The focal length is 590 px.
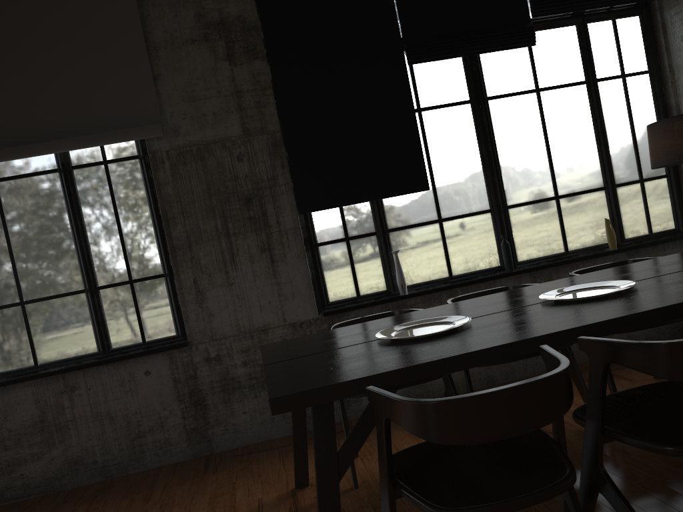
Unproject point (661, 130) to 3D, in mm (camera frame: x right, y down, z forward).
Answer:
(2699, -1219, 4979)

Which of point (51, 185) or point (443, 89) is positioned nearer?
point (51, 185)

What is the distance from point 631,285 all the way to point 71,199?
428 cm

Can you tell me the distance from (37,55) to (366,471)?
13.7ft

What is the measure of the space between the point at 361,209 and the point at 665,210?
307 cm

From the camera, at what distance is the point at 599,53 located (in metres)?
5.72

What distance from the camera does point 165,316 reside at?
16.8ft

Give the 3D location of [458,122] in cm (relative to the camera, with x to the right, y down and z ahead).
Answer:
(109, -142, 551)

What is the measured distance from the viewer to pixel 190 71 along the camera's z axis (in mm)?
5025

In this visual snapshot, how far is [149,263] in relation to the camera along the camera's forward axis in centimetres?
509

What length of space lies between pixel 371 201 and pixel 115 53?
249 cm

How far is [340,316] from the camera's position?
526cm

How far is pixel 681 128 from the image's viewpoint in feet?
15.9

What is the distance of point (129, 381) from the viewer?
4990 mm

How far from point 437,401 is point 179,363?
3.57 metres

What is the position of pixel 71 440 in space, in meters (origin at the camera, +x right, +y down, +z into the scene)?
(-2.25, 1.38, 4.92)

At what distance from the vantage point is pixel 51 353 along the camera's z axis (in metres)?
4.98

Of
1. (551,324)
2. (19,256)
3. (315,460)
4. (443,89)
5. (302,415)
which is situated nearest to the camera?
(315,460)

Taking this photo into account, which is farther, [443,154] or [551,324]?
[443,154]

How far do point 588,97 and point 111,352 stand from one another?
16.4ft

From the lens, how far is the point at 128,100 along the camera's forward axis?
16.1 feet

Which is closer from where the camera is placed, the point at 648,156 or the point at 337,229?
the point at 337,229

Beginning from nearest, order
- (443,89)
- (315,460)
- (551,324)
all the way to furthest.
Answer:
(315,460) < (551,324) < (443,89)
